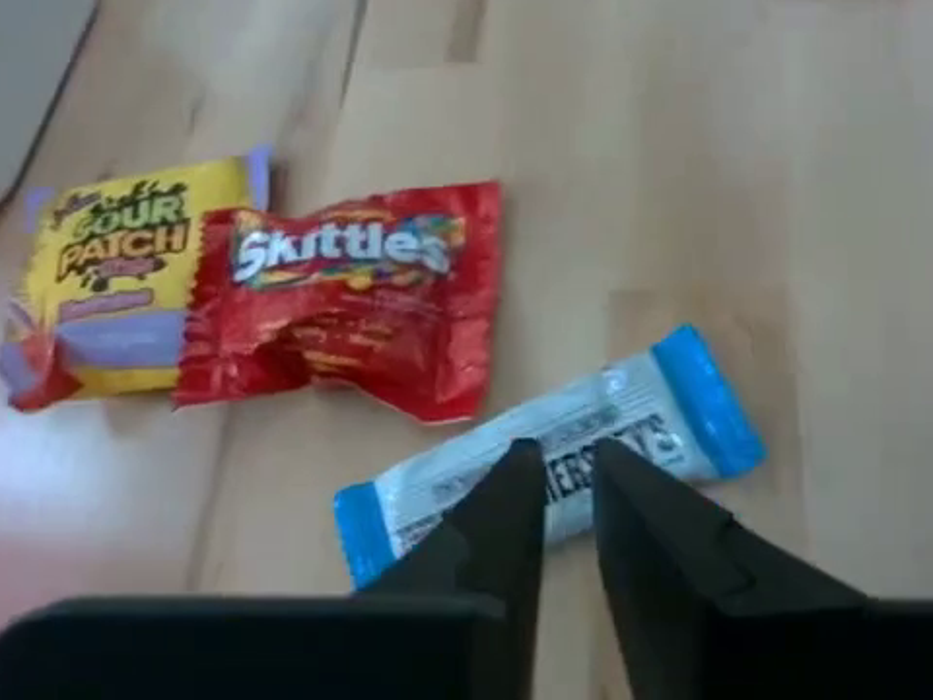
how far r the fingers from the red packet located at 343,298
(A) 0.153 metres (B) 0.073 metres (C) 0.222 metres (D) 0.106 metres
(B) 0.073 metres
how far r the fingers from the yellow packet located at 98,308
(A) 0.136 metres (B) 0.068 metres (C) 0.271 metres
(A) 0.136 metres
